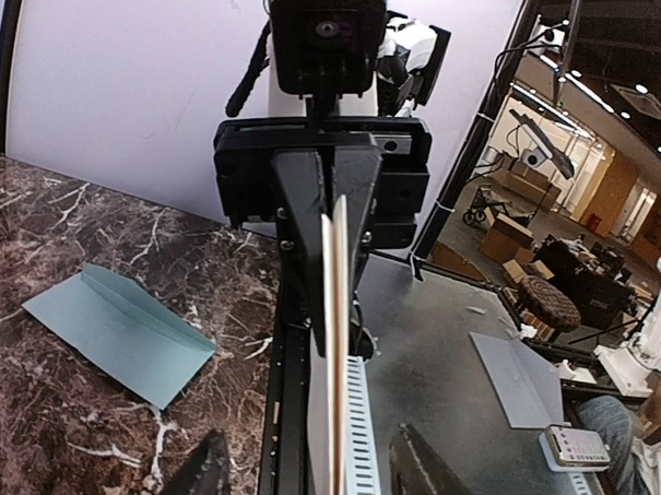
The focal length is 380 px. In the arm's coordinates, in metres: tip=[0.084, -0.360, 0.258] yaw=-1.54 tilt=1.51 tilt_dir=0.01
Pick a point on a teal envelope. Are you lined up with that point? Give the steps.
Teal envelope: at (98, 311)
Spot straight below the gripper: below the image
Gap right in the image ≈ -0.184 m
Gap up in the image ≈ 0.261 m
Image right, in the arm's axes = (cos(yaw), sin(yaw)) = (cos(-1.54), sin(-1.54)) = (0.031, -1.000)
Image up, in the arm's axes = (-sin(yaw), cos(yaw)) = (1.000, 0.031)
Move = gap right × image right + gap up × image up = -0.184 × (0.031, -1.000) + 0.261 × (1.000, 0.031) = (0.255, 0.192) m
Goal = tip + move = (0.084, -0.360) + (0.255, 0.192) = (0.339, -0.168) m
Length of the move = √(0.255² + 0.192²) = 0.319 m
Lined up (within 0.02 m)? 0.319 ≥ 0.02, so no
